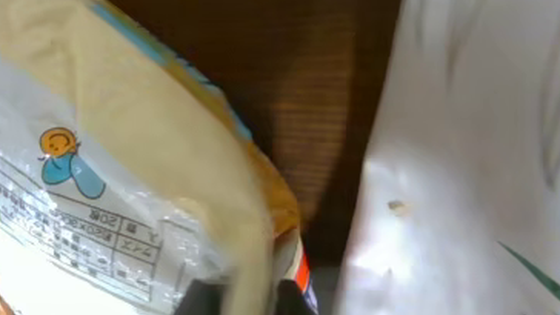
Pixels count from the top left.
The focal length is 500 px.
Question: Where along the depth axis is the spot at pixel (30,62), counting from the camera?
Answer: 0.103 m

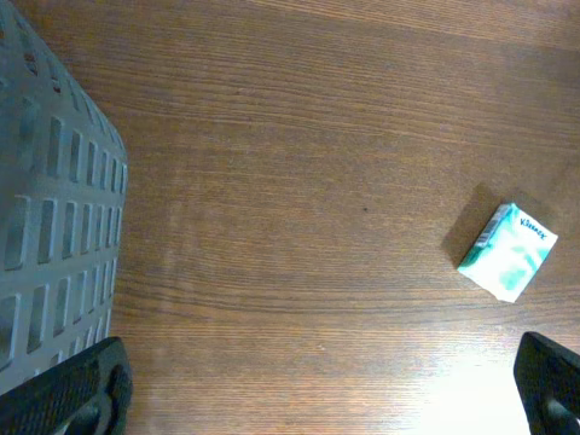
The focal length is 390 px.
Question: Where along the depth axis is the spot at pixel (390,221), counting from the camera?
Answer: 0.352 m

